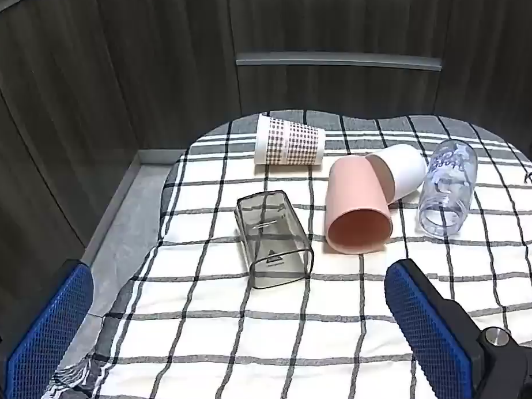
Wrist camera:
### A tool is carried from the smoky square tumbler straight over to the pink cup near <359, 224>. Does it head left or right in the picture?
right

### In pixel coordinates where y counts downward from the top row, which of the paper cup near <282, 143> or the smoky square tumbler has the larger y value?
the smoky square tumbler

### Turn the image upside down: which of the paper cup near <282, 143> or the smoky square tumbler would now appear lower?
the paper cup

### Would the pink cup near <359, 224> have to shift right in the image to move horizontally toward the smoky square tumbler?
no

